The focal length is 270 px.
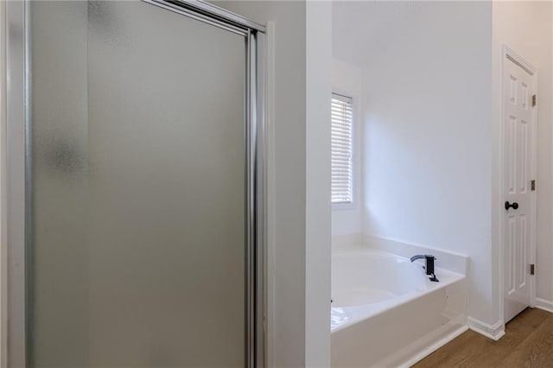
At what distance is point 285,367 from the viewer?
1.10 metres

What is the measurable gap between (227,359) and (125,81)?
1119mm

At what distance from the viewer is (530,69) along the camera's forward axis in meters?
2.24

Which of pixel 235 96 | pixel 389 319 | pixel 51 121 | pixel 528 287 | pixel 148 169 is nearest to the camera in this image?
pixel 51 121

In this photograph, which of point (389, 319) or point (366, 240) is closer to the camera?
point (389, 319)

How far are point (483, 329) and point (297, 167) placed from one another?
2.02m

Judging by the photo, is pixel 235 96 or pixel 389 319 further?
pixel 389 319

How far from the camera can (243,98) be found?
44.3 inches

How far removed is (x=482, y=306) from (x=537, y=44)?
225cm

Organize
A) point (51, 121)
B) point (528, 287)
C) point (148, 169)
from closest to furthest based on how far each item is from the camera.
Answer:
point (51, 121) → point (148, 169) → point (528, 287)

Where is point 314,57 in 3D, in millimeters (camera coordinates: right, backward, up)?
(137, -987, 462)

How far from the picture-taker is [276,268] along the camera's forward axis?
1.15 m

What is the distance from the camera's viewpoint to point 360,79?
2777 millimetres

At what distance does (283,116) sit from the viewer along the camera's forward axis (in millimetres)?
1084

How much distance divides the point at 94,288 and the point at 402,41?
2.83 meters

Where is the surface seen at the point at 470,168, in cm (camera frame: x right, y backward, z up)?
(144, -201, 11)

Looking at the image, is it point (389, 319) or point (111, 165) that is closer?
point (111, 165)

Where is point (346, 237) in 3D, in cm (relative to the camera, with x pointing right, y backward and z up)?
(71, -274, -55)

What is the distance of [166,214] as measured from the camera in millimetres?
959

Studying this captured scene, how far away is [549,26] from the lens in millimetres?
2346

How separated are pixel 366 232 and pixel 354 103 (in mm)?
1342

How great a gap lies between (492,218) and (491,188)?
21cm

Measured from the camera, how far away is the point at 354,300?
7.62ft
